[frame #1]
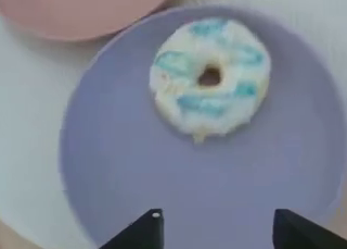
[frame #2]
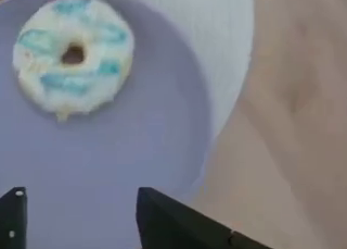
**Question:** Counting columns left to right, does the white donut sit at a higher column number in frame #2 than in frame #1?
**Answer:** no

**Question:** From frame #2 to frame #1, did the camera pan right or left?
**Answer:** left

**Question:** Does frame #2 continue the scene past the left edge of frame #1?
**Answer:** no

